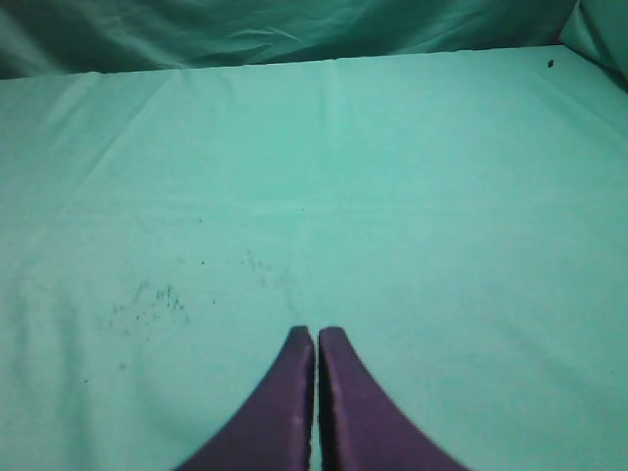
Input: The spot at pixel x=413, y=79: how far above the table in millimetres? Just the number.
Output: 0
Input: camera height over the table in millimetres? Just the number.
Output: 235
